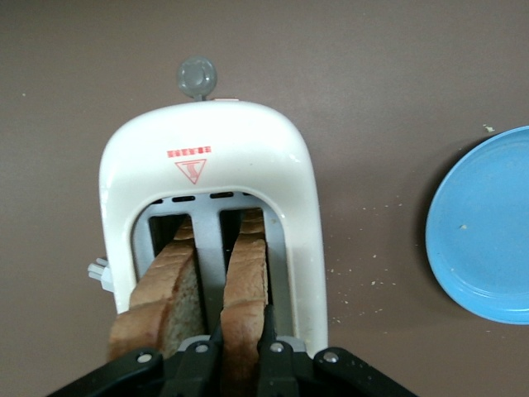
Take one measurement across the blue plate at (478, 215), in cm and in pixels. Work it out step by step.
Real span: about 17.0 cm
Edges: (477, 146), (477, 314)
Apparent span = 314 - 146 = 168 px
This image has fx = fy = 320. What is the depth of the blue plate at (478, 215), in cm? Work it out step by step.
Distance from the camera = focal length * real span / apparent span = 320 * 17.0 / 168 = 32.4 cm
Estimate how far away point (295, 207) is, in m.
0.177
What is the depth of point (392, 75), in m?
0.310
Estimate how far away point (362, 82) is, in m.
0.313
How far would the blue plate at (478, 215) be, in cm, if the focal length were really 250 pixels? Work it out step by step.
Distance from the camera = focal length * real span / apparent span = 250 * 17.0 / 168 = 25.3 cm
